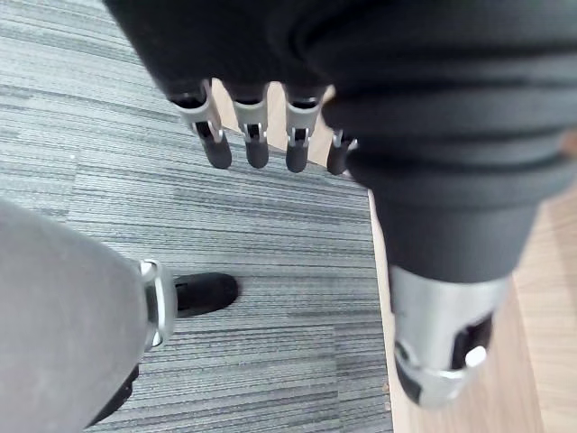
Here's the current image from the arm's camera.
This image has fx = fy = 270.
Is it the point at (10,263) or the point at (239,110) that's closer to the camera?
The point at (10,263)
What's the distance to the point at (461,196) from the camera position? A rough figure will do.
4 centimetres
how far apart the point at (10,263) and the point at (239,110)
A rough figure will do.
10 centimetres
